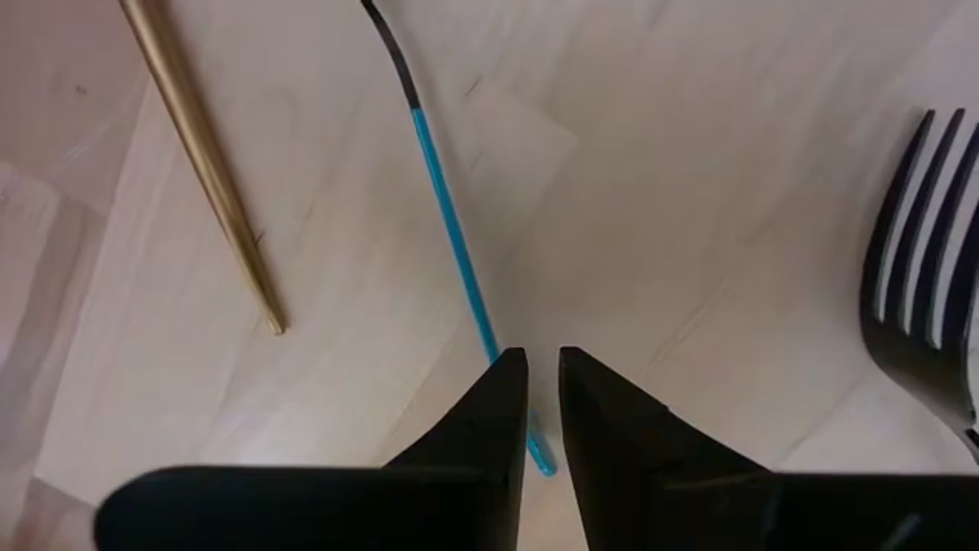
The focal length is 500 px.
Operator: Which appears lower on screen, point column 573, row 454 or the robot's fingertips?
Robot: Point column 573, row 454.
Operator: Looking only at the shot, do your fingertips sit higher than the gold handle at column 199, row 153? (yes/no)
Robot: No.
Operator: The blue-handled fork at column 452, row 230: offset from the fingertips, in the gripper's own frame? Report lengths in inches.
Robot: Left by 0.8 inches, up by 1.0 inches, forward by 0.8 inches.
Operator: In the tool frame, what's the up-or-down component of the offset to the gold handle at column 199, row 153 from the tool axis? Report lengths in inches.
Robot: Up by 1.7 inches.
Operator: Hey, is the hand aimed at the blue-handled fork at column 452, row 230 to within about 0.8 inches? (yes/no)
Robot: No.
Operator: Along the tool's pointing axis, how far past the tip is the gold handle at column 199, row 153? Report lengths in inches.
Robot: About 1.0 inches.
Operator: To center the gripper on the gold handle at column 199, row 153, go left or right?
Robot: Left.
